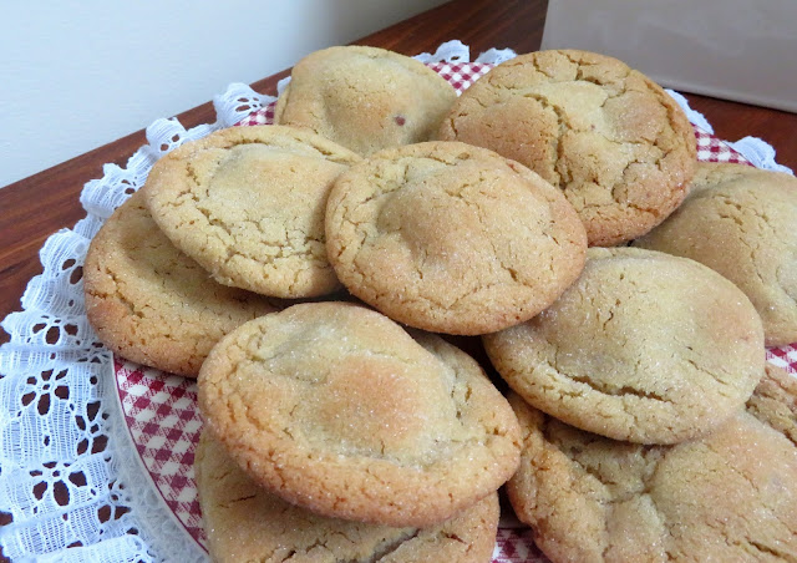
### Quick question, how long is the cookie with cracked surface located at <358, 415>?
Maybe 8.3 centimeters.

### Camera-to-cookie with cracked surface located at <358, 415> range?
Looks like 23.0 centimeters.

